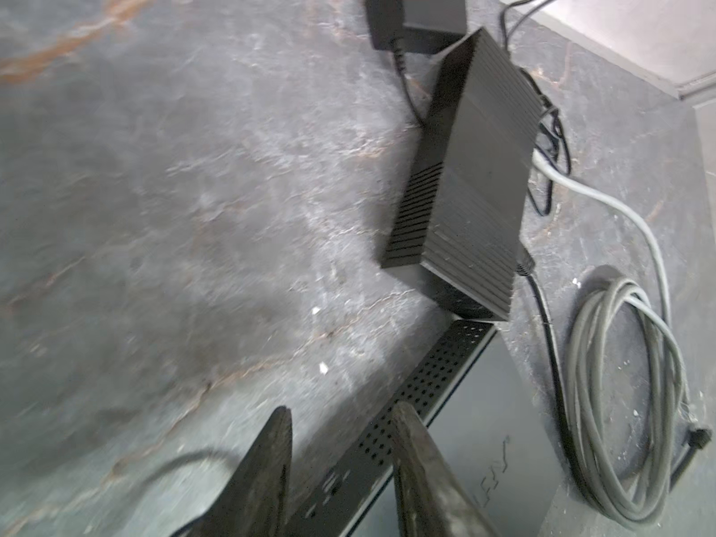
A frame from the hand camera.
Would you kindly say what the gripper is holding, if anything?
The gripper does not appear to be holding anything, as its fingers are apart with nothing clearly gripped between them.
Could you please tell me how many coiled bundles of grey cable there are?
Just one
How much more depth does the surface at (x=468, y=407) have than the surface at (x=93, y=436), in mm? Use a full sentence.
The distance from the camera to the surface at (x=468, y=407) minus the distance to the surface at (x=93, y=436) comes out to 56 mm.
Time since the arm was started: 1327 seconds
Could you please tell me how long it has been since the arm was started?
It has been 1327 seconds since the arm was started.
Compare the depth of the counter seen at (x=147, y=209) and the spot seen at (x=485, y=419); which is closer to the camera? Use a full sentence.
When the counter seen at (x=147, y=209) and the spot seen at (x=485, y=419) are compared by distance to the camera, the closer is the counter.
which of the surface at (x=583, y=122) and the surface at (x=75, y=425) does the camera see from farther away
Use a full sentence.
Out of the surface at (x=583, y=122) and the surface at (x=75, y=425), the one further from the camera is the surface at (x=583, y=122).
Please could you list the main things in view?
Ribbed black box, perforated dark box, smaller black box, grey and black cables, gripper fingers, marbled grey surface
